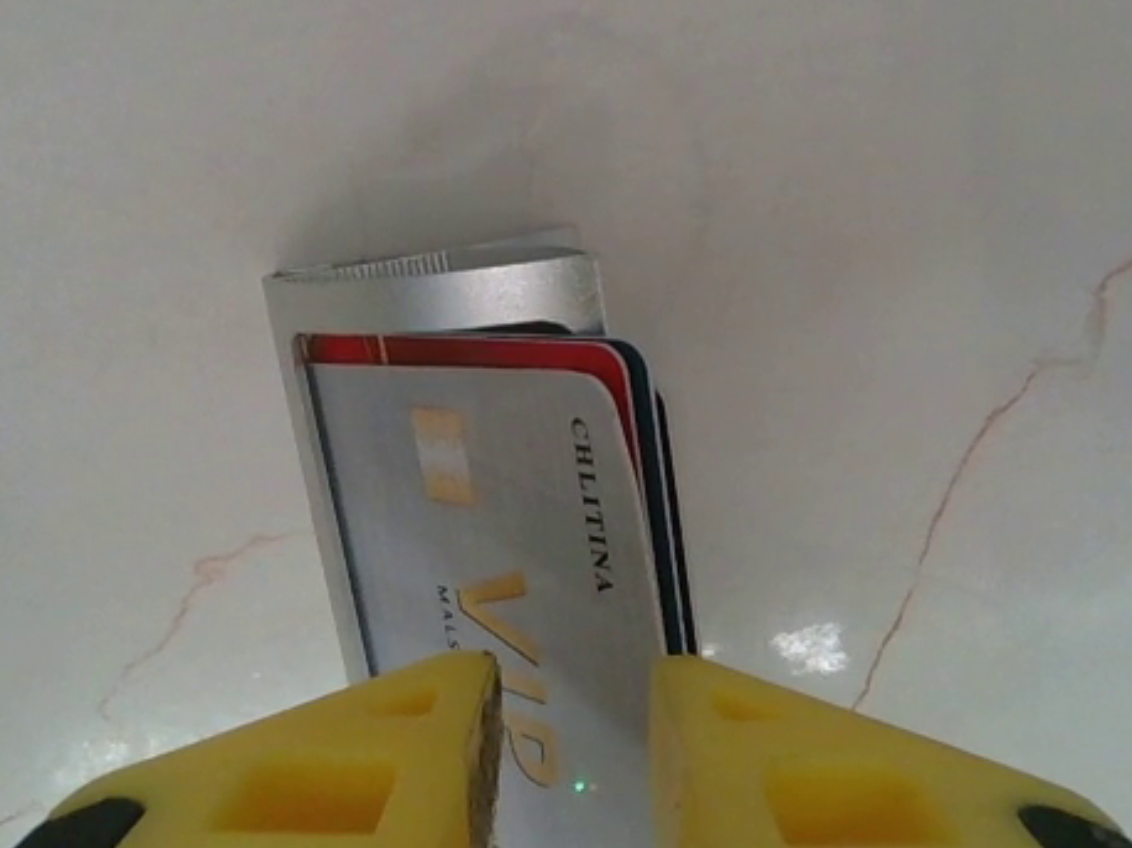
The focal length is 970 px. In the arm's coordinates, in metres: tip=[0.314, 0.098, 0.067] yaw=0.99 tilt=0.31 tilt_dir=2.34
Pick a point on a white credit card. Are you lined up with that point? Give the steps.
White credit card: at (480, 483)
Going straight down, the gripper lands at: (569, 664)
Error right in the image: about -0.010 m
Error up in the image: about 0.016 m
Image right, in the arm's axes = (cos(yaw), sin(yaw)) = (cos(0.99), sin(0.99)) = (0.549, 0.836)
Image up, in the arm's axes = (-sin(yaw), cos(yaw)) = (-0.836, 0.549)
Move = error right * image right + error up * image up = -0.010 * (0.549, 0.836) + 0.016 * (-0.836, 0.549) = (-0.019, 0.000) m
Goal = tip + move = (0.314, 0.098) + (-0.019, 0.000) = (0.295, 0.098) m
Distance to move = sqrt((-0.019)^2 + 0.000^2) = 0.019 m
Lined up (within 0.02 m)? 0.019 < 0.02, so yes
